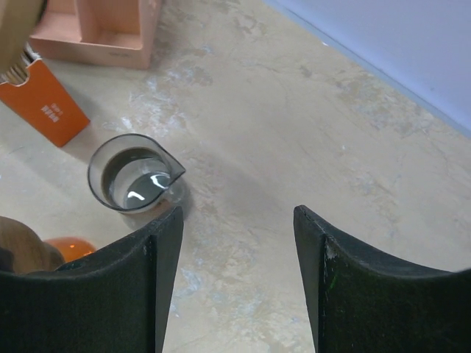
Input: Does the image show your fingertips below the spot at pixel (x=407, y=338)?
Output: No.
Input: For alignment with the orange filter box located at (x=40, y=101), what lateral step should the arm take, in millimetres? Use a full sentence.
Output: Centering the tool tip on the orange filter box calls for a sideways translation of 213 mm left.
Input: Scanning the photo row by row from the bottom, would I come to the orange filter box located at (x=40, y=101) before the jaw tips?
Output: No.
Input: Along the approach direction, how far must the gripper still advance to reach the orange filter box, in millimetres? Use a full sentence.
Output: In the pointing direction, the distance still to close between the jaws and the orange filter box is 177 mm.
